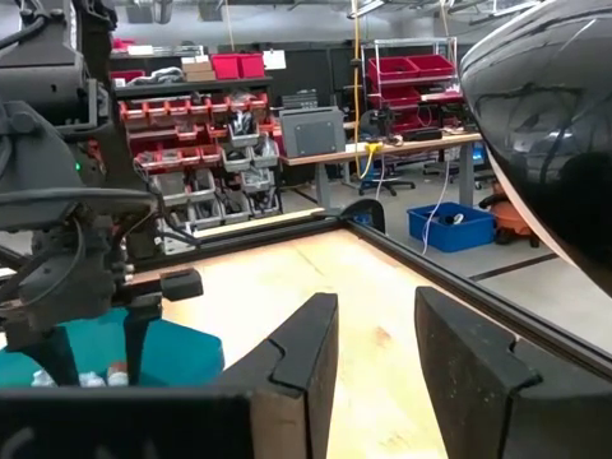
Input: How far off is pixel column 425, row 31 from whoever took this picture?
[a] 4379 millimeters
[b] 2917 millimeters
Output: [a]
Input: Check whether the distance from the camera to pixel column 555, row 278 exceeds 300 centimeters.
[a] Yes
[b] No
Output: [b]
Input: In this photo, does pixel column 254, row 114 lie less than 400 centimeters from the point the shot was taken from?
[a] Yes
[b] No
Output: [a]
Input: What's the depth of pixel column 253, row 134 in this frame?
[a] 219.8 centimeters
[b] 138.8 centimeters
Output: [a]
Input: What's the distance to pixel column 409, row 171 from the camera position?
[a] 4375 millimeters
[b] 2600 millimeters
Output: [a]
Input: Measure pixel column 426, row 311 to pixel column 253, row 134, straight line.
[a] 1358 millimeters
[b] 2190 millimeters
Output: [b]
